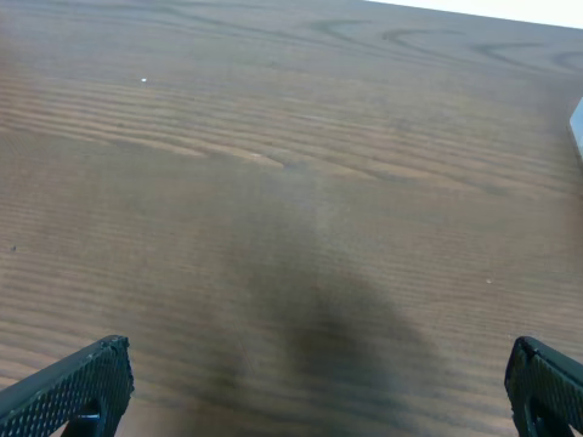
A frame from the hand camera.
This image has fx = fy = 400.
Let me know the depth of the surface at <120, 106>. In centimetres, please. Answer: Looks like 35.0 cm.
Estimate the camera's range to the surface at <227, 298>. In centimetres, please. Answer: Approximately 23.7 cm.
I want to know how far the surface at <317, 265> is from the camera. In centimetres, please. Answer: Approximately 25.4 cm.
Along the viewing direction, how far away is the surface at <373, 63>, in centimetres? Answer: 41.9 cm, roughly.
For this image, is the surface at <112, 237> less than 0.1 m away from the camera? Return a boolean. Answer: false
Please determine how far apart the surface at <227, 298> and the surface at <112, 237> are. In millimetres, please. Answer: Best guess: 89 mm.
